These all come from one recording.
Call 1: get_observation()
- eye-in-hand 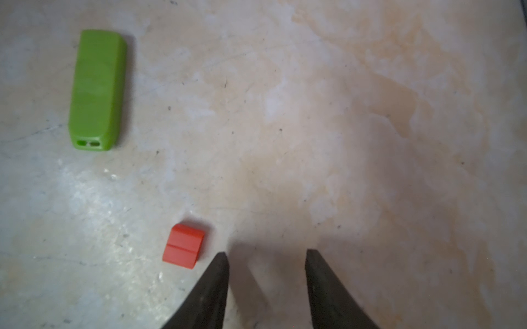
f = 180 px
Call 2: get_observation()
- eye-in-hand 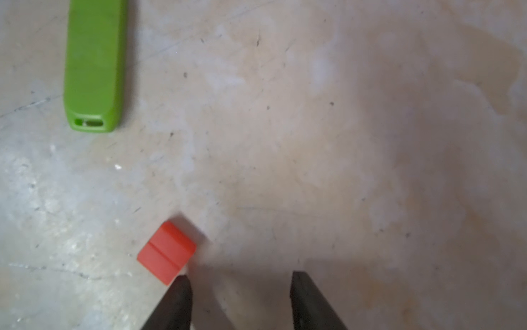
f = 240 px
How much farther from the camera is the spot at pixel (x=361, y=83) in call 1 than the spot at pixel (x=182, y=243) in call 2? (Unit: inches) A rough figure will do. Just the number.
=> 1
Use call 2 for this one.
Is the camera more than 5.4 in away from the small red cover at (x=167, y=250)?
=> No
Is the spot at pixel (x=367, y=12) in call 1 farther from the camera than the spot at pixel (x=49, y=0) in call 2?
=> Yes
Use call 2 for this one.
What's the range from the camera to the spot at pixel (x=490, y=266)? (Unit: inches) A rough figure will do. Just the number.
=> 5
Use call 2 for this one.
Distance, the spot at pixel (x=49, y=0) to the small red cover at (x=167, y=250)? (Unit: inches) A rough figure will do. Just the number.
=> 4
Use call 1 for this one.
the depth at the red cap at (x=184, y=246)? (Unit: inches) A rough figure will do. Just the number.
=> 4
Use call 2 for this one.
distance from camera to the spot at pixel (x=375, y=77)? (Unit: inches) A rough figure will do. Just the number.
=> 4
